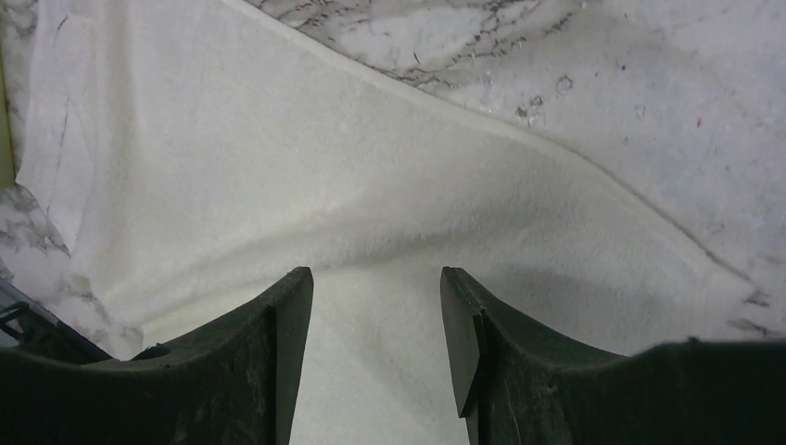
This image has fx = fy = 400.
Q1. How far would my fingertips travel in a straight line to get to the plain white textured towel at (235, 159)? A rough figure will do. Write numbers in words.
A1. Sixteen centimetres.

